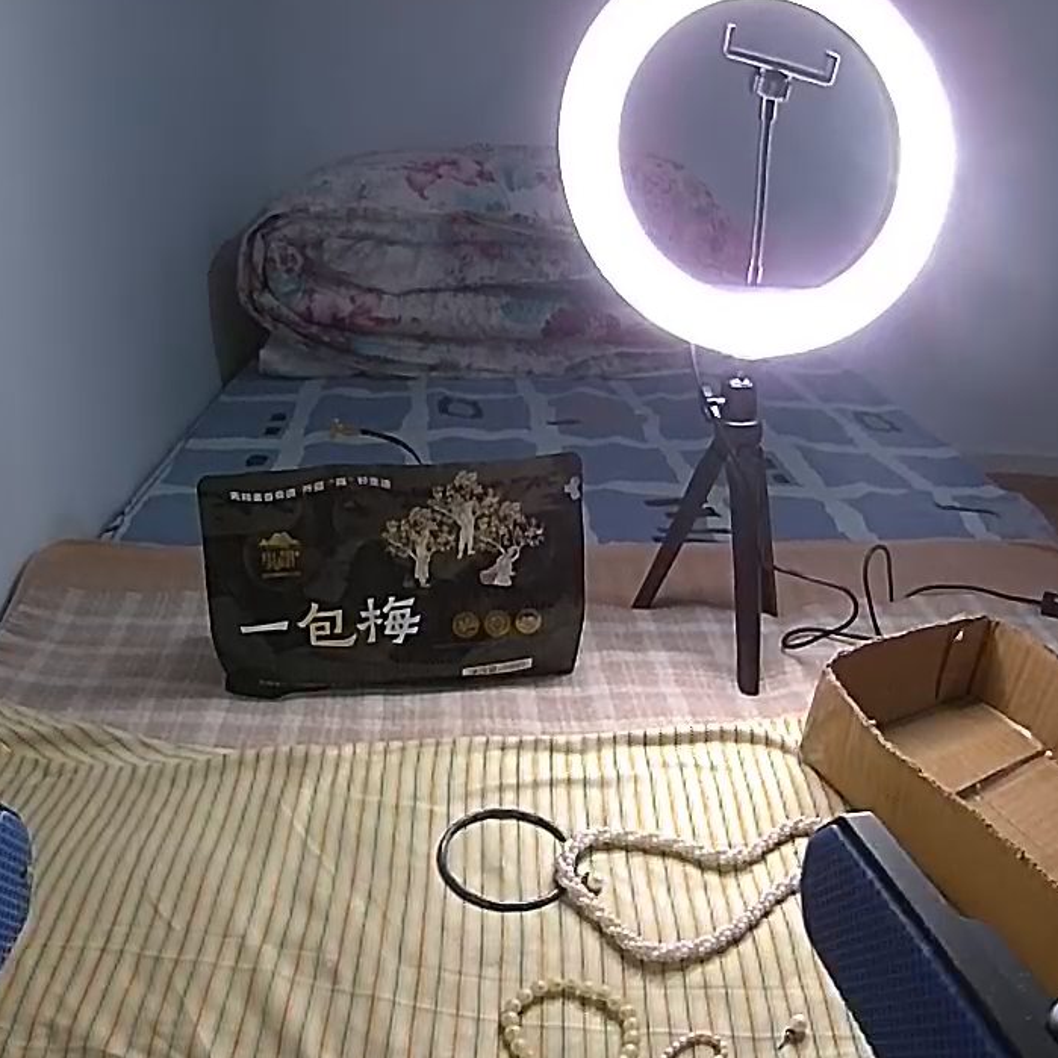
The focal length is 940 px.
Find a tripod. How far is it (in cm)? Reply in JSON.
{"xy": [746, 507], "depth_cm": 59.2}
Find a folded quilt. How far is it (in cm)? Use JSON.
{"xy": [418, 259], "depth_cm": 127.9}
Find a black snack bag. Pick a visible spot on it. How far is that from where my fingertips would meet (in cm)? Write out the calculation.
Where the fingertips would meet: at (403, 791), depth ~ 13.1 cm
Black snack bag: at (394, 578), depth ~ 58.0 cm
Forward = object depth - fingertip depth = 58.0 - 13.1 = 44.9 cm
Right of the fingertips ~ -0.7 cm
Down from the fingertips ~ -1.6 cm
Straight-line distance = sqrt(forward**2 + right**2 + down**2) = sqrt(44.9**2 + (-0.7)**2 + (-1.6)**2) = 44.9 cm
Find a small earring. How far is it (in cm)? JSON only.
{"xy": [792, 1029], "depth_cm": 34.1}
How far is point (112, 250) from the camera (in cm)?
90.1
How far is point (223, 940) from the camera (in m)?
0.402
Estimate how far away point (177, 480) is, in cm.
101.1
